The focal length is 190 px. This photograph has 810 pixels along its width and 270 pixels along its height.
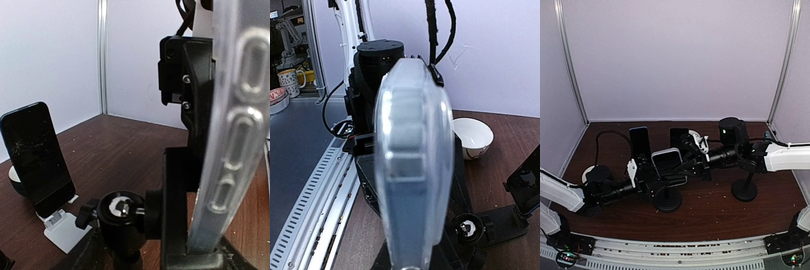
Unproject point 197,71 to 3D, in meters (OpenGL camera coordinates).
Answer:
(0.035, 0.036, -0.099)

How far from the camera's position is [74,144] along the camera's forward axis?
0.598 m

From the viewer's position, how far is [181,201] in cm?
7.3

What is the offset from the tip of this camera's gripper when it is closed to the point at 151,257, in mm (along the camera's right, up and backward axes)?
(13, -128, -153)

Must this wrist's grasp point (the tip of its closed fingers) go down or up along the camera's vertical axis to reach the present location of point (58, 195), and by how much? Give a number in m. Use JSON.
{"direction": "down", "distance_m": 0.027}

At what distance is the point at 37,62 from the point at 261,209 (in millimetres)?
776

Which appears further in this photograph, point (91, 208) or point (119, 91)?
point (119, 91)

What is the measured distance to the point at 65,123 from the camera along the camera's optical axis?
0.744 meters

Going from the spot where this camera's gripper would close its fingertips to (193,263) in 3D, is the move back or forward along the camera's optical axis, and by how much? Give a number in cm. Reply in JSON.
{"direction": "back", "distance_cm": 3.8}

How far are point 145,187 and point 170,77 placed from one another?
293 mm

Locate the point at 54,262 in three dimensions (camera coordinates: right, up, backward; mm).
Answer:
(-128, -193, -229)

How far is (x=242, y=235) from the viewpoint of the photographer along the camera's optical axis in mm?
258

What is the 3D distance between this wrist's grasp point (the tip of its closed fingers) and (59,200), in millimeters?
196

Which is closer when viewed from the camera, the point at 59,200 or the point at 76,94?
the point at 59,200

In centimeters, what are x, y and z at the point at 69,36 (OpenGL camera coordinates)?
(-26.9, 39.2, -66.5)

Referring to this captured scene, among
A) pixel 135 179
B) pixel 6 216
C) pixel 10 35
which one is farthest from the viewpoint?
pixel 10 35

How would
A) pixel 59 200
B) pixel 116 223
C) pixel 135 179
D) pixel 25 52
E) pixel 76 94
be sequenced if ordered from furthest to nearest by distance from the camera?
1. pixel 76 94
2. pixel 25 52
3. pixel 135 179
4. pixel 59 200
5. pixel 116 223

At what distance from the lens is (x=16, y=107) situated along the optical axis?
54.2 cm

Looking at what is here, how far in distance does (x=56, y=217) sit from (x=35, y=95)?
18.79 inches

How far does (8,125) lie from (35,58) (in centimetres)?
49.7

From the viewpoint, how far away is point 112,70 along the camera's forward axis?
2.805ft

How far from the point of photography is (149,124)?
0.747 meters

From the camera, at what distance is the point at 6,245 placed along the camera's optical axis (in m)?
0.242

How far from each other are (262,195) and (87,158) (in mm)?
460

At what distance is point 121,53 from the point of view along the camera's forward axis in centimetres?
79.9

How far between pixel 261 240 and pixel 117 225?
0.310m

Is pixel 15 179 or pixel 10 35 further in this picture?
pixel 10 35
